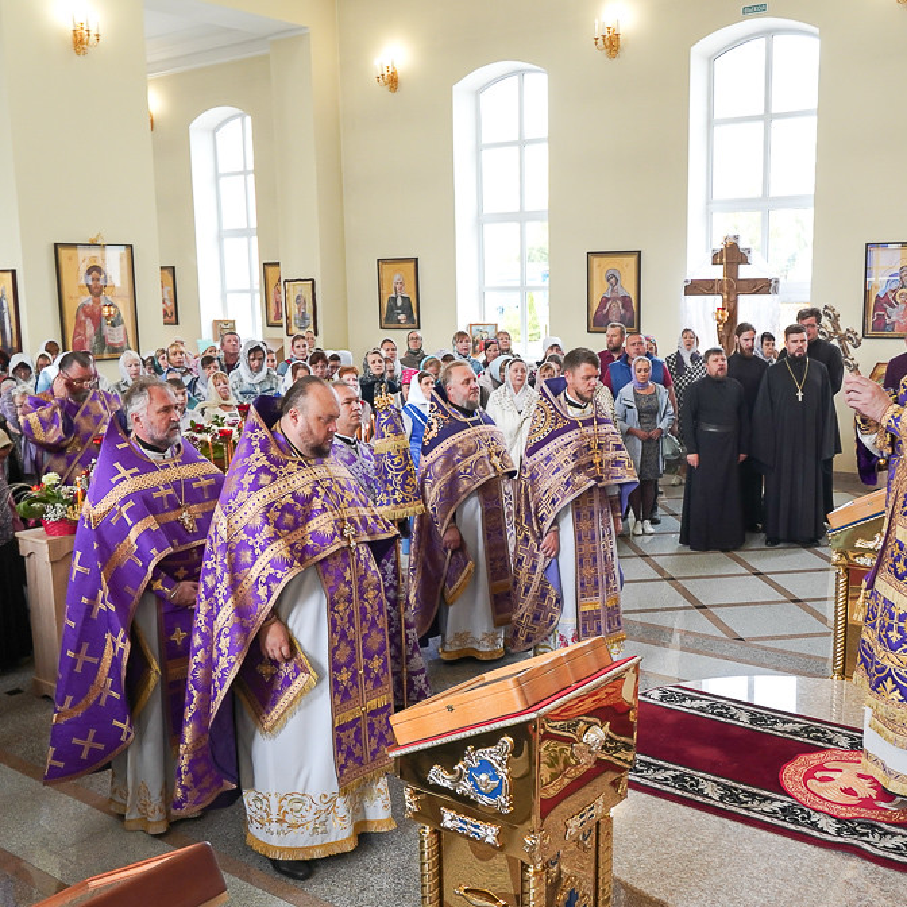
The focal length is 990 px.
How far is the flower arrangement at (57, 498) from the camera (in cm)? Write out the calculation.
Edge pixels: (22, 496), (86, 496)
Physical span ≈ 33.7 cm
Apparent span = 86 - 22 = 64 px
Depth = focal length * physical span / apparent span = 990 * 33.7 / 64 = 521.3 cm
